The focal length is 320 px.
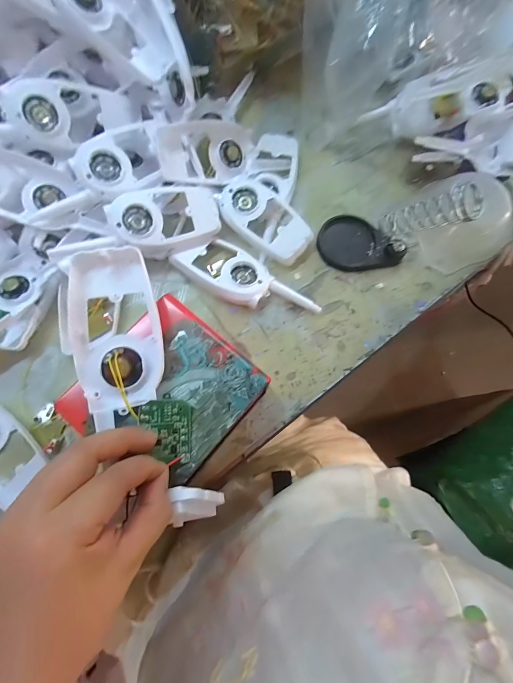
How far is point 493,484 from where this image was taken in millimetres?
548

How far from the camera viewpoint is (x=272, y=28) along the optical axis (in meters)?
0.348

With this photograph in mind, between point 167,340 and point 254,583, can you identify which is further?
point 254,583

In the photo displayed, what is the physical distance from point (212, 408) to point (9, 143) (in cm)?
32.6

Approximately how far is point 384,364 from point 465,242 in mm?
819

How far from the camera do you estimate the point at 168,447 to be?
0.215 m

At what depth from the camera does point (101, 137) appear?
0.311 meters

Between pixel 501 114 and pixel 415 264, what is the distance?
183 millimetres

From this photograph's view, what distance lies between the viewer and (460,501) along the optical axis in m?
0.564

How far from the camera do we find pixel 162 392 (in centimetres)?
22.8

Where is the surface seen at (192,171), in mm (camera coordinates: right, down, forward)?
(-69, -183, 346)

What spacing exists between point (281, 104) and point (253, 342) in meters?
0.327

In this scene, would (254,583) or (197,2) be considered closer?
(254,583)

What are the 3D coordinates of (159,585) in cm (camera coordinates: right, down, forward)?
(-10.6, 26.8, 35.4)

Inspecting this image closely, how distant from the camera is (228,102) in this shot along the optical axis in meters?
0.398

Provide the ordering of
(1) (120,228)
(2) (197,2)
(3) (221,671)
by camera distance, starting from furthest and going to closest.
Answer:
(2) (197,2) > (1) (120,228) > (3) (221,671)

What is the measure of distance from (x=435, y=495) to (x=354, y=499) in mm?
371

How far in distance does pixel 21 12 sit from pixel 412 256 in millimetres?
432

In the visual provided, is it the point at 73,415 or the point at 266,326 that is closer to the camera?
the point at 73,415

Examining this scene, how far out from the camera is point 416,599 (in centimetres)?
19.1

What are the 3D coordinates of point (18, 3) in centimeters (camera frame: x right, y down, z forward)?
(-20.0, -28.4, 27.1)

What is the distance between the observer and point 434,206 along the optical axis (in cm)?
32.6

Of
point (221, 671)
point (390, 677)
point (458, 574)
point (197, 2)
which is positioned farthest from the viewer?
point (197, 2)
